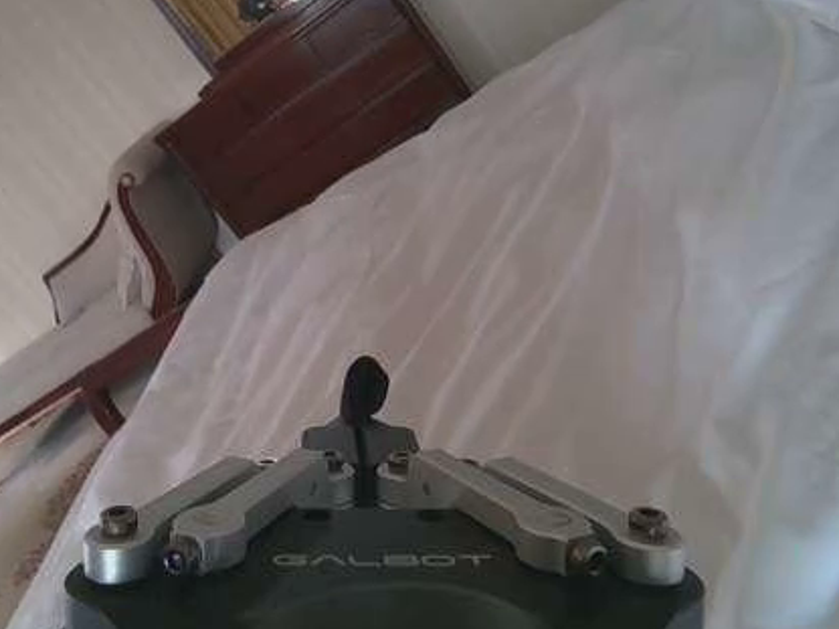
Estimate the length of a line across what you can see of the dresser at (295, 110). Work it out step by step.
Actual size ≈ 113.3 cm
Edges: (193, 178), (423, 25)
Size in pixels = √((423 − 193)² + (178 − 25)²) = 276 px
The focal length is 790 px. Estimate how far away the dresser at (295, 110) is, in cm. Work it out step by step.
Depth = focal length × actual size / size in pixels = 790 × 113.3 / 276 = 324.3 cm
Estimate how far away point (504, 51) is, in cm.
345.7
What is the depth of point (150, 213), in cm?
325.0
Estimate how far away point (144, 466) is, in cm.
110.0
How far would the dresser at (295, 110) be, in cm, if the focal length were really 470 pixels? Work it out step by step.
Depth = focal length × actual size / size in pixels = 470 × 113.3 / 276 = 192.9 cm
